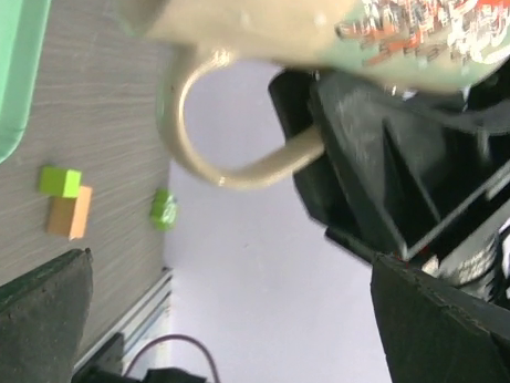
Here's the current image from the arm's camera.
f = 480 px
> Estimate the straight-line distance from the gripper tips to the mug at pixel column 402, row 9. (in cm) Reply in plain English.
Straight-line range from the fingertips to the mug at pixel column 402, row 9: 9.2 cm.
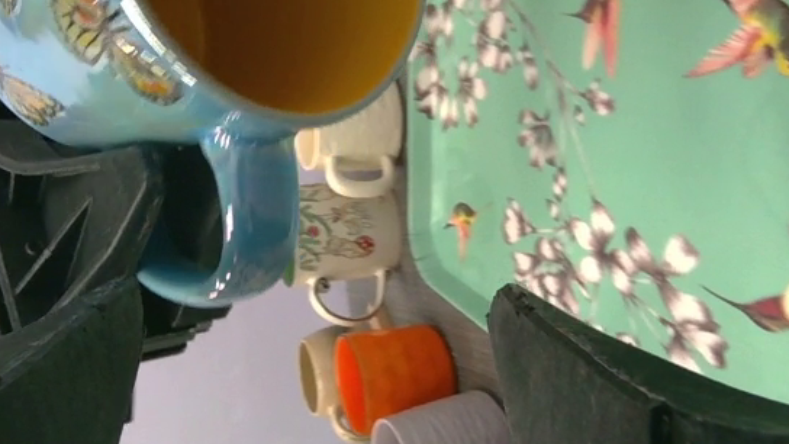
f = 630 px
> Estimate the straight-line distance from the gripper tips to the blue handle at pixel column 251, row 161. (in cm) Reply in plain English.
Straight-line range from the fingertips to the blue handle at pixel column 251, row 161: 3.4 cm.
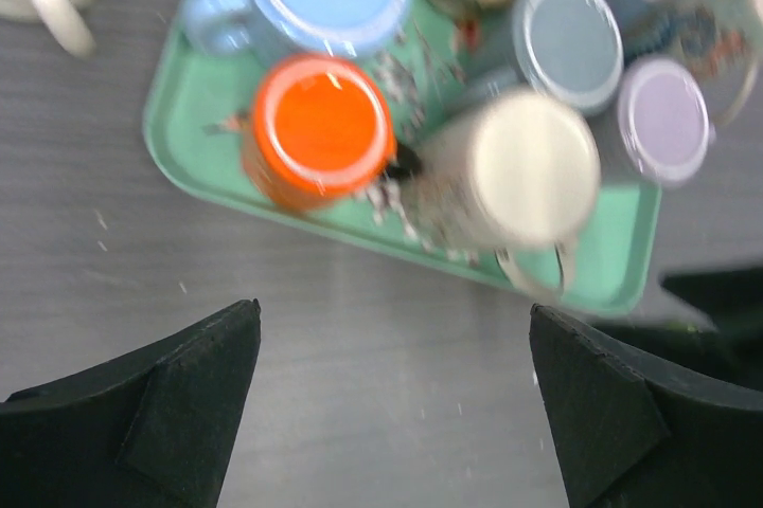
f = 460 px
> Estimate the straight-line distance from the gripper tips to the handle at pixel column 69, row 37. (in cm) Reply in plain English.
Straight-line range from the fingertips to the handle at pixel column 69, row 37: 26.8 cm.
